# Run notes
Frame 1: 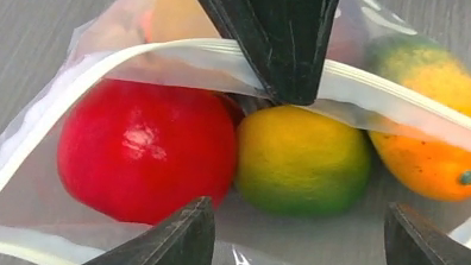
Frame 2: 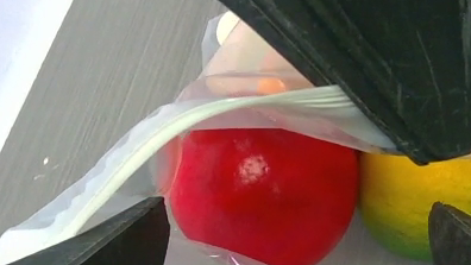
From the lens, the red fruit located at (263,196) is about 17.6 cm away.
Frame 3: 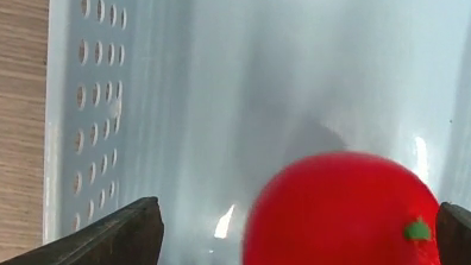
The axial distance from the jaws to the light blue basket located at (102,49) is 5.7 cm.
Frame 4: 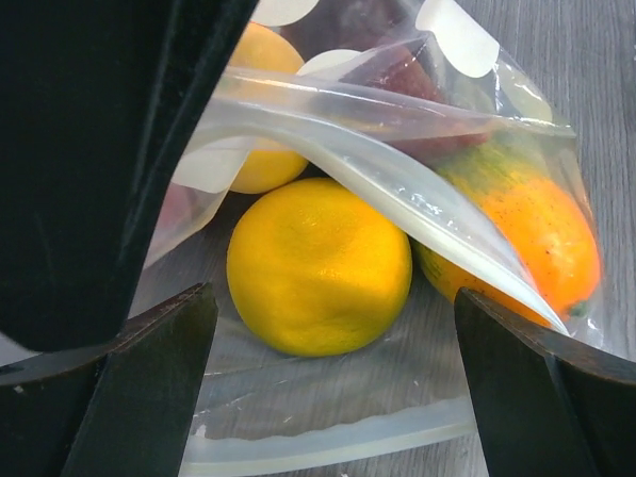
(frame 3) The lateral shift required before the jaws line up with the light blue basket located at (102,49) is 7.2 cm to the left.
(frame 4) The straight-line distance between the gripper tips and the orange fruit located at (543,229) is 7.7 cm.
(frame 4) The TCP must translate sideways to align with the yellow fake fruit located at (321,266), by 0.5 cm to the left.
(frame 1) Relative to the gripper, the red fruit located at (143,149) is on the left.
